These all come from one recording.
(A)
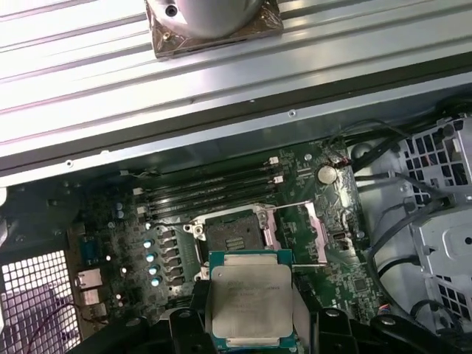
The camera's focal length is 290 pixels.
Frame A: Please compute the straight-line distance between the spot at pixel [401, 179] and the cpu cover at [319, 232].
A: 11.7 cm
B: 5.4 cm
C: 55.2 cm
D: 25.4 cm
A
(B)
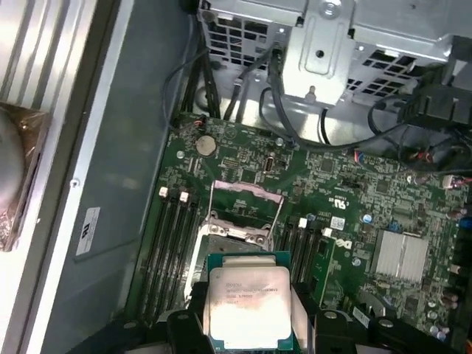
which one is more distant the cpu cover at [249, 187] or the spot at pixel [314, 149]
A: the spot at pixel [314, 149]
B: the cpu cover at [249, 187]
A
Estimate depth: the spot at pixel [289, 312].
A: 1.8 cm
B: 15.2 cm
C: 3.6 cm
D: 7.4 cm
B
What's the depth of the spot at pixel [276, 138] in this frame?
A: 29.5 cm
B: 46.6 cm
A
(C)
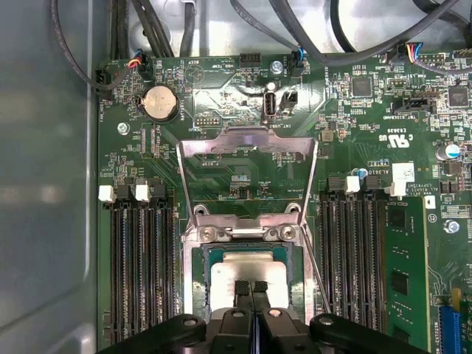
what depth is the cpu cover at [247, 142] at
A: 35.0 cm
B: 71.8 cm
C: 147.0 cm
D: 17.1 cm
D
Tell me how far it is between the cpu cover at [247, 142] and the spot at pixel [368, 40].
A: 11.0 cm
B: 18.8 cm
A
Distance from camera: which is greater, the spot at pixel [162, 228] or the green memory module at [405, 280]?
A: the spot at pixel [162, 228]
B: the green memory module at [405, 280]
A
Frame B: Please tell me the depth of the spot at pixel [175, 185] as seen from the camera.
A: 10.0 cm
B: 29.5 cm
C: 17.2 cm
B
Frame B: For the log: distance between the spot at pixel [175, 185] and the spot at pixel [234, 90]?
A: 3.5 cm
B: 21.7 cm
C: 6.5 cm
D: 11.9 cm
D
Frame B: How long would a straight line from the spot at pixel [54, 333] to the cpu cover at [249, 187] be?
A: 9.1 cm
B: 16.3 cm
B
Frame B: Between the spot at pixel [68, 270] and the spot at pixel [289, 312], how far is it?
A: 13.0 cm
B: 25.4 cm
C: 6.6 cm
A
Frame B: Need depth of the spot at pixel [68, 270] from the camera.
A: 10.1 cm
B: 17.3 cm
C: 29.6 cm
B
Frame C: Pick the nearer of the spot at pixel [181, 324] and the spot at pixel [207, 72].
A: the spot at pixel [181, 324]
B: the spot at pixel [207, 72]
A
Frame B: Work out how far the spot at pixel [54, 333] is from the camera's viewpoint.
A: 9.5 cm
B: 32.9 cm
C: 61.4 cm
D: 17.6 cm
D
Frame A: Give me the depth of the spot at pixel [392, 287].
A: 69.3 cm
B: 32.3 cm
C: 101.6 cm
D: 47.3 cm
B
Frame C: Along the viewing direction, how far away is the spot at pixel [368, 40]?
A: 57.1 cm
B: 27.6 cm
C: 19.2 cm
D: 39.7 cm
C
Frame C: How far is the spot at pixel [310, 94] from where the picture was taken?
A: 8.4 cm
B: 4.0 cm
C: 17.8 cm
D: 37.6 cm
C
